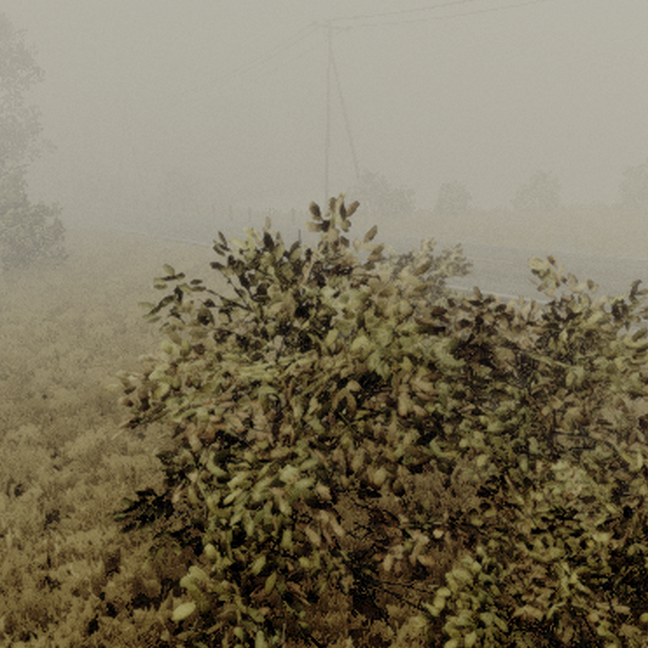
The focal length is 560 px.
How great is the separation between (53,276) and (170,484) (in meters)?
19.0

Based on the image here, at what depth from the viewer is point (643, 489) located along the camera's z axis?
3557 millimetres

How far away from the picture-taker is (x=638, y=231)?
26335 mm

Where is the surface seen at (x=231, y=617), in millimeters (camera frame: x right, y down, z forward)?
(-656, 2042, 3753)

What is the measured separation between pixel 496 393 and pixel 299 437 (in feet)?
7.10

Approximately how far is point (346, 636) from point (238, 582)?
1.70 meters

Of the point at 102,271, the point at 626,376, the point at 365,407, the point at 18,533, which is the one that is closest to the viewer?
the point at 365,407

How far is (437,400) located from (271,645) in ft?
7.68

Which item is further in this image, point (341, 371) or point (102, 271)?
point (102, 271)

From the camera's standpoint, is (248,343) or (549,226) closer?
(248,343)

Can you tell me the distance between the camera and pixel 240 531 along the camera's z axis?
144 inches

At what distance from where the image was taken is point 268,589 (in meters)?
3.91

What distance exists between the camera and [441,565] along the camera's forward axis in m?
5.83

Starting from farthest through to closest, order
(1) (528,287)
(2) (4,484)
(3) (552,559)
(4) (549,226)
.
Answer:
(4) (549,226) → (1) (528,287) → (2) (4,484) → (3) (552,559)

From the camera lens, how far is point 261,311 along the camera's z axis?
5.08m

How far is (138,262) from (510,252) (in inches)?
570

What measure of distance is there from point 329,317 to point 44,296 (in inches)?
632

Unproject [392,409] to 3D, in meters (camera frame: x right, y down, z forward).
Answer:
(0.59, 0.78, 5.10)

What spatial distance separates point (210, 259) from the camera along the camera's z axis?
22.4 metres

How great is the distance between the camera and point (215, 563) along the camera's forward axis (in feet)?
12.7

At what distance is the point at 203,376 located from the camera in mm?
4206

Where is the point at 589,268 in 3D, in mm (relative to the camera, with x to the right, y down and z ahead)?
(8163, -1700, 18468)

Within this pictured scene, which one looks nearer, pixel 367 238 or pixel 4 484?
pixel 367 238
